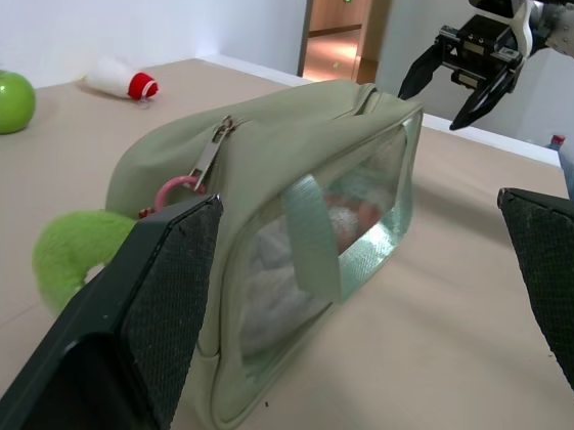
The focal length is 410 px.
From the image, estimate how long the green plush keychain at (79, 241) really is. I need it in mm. I make the green plush keychain at (79, 241) about 45 mm.
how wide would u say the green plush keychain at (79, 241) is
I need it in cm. 2.7 cm
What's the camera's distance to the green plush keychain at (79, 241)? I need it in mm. Around 176 mm.
